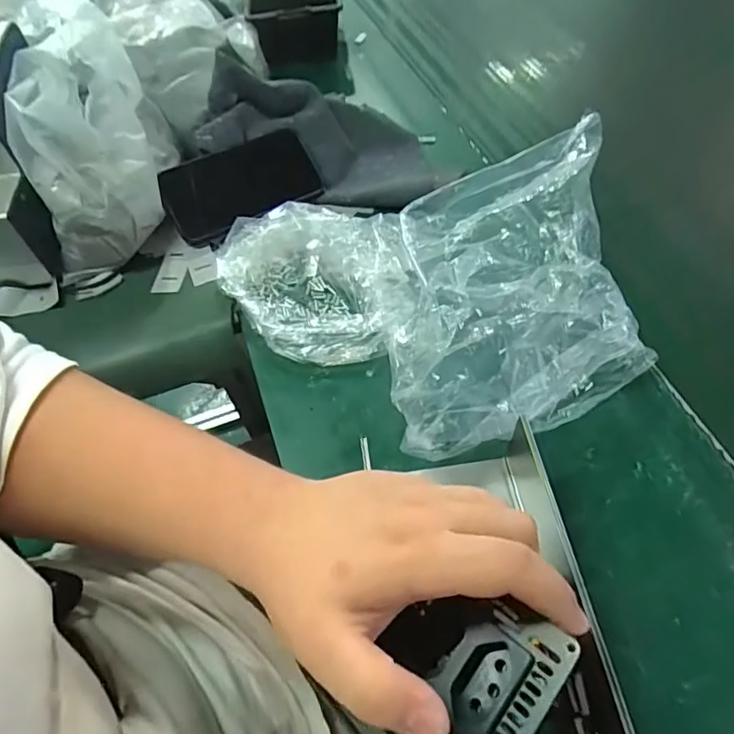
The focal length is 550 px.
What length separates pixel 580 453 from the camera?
0.375 metres

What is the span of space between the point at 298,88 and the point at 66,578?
482 mm

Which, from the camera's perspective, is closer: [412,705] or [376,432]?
[412,705]

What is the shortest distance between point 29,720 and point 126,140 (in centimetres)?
41.7

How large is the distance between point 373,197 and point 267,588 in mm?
388

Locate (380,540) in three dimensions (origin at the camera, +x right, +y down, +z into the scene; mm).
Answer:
(6, 74, 234)

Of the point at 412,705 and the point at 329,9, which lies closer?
the point at 412,705

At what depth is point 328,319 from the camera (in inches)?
17.73

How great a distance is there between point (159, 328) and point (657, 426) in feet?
1.291

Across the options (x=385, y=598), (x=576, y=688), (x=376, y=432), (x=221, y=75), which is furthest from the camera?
(x=221, y=75)

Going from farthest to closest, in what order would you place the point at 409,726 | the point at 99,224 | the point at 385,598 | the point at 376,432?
the point at 99,224 → the point at 376,432 → the point at 385,598 → the point at 409,726

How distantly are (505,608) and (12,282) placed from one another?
1.580ft

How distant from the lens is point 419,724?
192 millimetres

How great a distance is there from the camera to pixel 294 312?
0.457 m

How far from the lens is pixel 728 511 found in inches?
13.82

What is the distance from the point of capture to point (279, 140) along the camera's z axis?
528 millimetres

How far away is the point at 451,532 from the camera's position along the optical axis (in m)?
0.233

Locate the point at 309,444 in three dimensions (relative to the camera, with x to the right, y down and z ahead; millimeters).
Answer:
(-43, 57, 404)

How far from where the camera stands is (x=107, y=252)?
481mm

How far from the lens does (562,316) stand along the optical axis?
411 millimetres

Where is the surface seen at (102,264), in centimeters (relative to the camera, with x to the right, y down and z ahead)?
(-23.6, -9.1, 48.7)

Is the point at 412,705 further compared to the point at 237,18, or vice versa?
the point at 237,18

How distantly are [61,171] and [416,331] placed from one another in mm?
314
